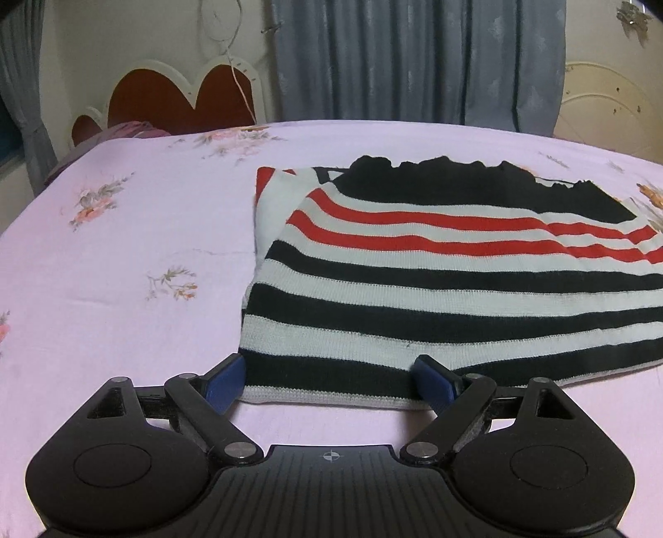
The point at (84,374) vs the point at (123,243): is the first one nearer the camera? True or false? True.
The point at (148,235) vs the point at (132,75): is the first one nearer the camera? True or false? True.
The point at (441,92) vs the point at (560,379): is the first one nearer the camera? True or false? False.
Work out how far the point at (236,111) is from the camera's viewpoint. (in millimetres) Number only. 1320
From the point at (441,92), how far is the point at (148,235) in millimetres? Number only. 1519
